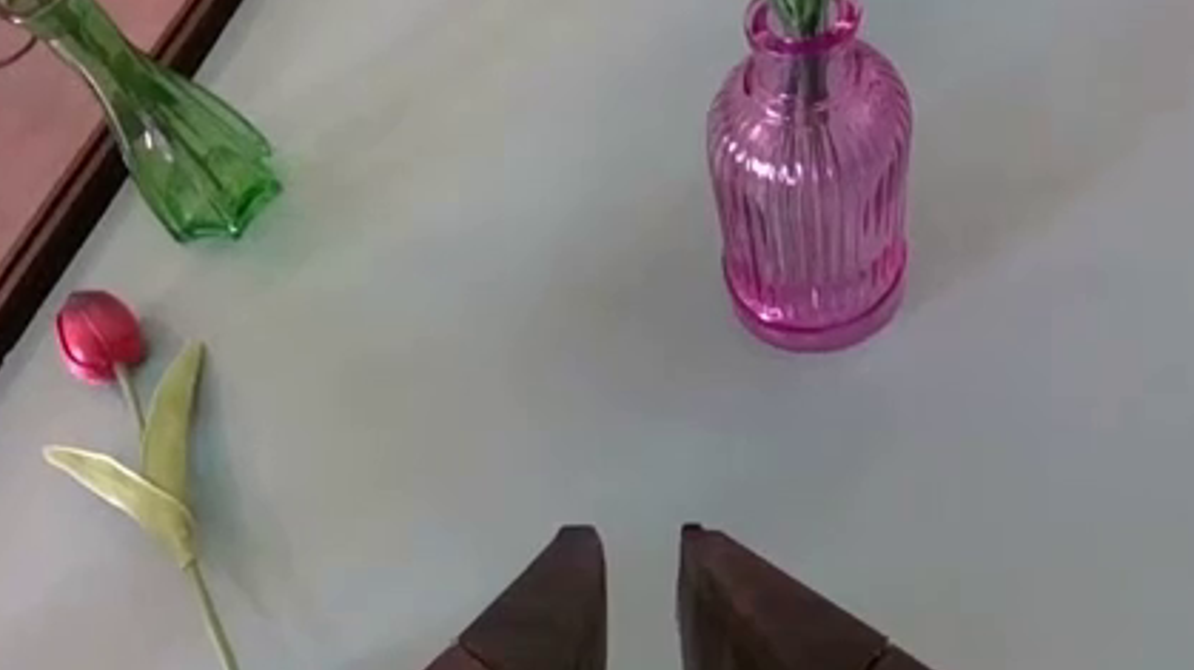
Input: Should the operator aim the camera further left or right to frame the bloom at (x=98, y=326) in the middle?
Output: left
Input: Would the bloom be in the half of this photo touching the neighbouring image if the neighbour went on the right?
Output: no
